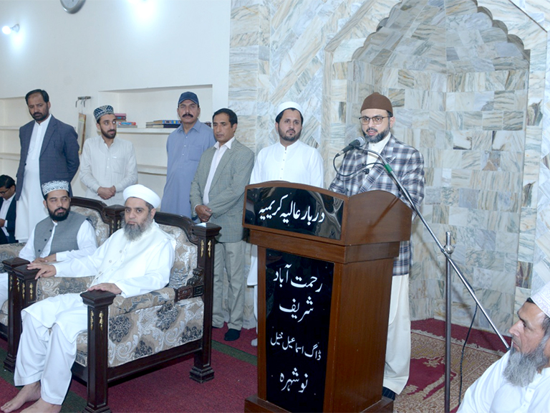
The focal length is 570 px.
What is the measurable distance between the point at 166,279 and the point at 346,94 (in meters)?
1.95

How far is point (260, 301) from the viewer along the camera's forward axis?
2.63 meters

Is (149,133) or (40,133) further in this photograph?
(149,133)

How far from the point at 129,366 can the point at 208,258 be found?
743 millimetres

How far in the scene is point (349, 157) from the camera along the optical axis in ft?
10.4

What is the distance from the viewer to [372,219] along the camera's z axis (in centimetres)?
240

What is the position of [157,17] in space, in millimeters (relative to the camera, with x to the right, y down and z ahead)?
(-1123, -1798, 5420)

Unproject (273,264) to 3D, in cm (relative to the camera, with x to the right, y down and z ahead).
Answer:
(-1, 26, 258)

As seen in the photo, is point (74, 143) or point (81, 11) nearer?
point (74, 143)

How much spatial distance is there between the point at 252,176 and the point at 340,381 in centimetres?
196

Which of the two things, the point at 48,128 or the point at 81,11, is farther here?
the point at 81,11

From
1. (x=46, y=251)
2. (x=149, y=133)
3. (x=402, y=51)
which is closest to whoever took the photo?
(x=46, y=251)

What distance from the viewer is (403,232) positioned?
103 inches

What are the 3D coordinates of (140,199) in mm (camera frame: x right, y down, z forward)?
(-779, -39, 3298)

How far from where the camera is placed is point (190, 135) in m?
4.53

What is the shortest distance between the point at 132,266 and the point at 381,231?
145 centimetres

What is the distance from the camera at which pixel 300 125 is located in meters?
3.89

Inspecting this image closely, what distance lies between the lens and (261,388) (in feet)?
8.70

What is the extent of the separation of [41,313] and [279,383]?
1.32 m

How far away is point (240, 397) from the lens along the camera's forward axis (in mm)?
3129

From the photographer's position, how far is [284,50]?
4.44 m

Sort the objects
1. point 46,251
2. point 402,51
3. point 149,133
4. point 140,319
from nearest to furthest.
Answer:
point 140,319
point 46,251
point 402,51
point 149,133

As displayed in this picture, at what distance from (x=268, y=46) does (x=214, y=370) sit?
253cm
